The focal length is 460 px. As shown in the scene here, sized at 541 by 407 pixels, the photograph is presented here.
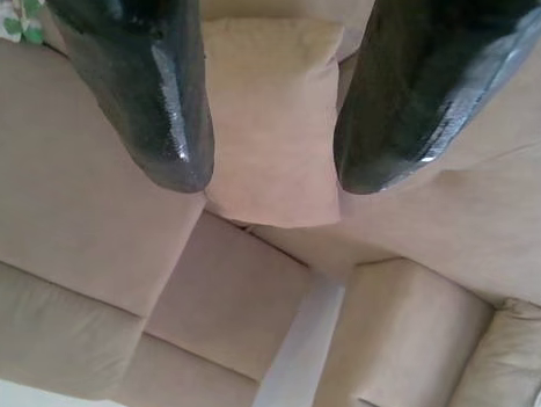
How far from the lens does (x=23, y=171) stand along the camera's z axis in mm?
857

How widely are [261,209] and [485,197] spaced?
0.432 metres

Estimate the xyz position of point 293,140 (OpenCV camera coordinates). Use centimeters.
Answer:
(3.5, -9.3, 71.7)

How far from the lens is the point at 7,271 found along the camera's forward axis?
85.9cm

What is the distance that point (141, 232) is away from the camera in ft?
3.116

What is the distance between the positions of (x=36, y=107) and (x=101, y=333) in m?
0.465

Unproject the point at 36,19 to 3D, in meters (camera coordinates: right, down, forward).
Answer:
(-0.402, -0.317, 0.787)

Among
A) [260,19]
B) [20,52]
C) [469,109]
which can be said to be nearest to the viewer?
[469,109]

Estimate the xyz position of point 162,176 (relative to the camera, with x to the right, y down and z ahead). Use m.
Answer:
(-0.021, -0.005, 0.089)

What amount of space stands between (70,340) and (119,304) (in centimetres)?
12.0

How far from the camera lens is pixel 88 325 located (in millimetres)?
916

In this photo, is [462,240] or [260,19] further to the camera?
[462,240]

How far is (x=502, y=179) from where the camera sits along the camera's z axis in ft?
2.895

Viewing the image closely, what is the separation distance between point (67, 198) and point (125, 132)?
0.900 meters

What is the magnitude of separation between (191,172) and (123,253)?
35.74 inches

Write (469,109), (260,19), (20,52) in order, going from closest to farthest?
(469,109) → (260,19) → (20,52)

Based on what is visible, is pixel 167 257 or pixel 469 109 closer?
pixel 469 109

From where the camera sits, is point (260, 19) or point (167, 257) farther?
point (167, 257)

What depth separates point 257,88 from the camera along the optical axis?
62.1cm

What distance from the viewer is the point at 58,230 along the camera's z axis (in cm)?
88.7

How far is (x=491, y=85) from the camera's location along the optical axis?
0.066m

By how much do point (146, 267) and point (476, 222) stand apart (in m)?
0.696

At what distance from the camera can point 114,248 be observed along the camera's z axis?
93.0cm
